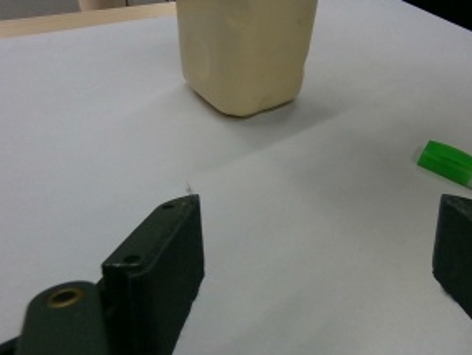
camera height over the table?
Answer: 16.7 centimeters
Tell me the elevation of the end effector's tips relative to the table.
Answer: 8.4 centimeters
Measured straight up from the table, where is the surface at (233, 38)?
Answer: 6.8 centimeters
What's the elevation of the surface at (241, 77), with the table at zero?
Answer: 4.1 centimeters
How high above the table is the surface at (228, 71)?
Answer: 4.4 centimeters
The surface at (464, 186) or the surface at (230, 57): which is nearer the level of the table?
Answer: the surface at (464, 186)
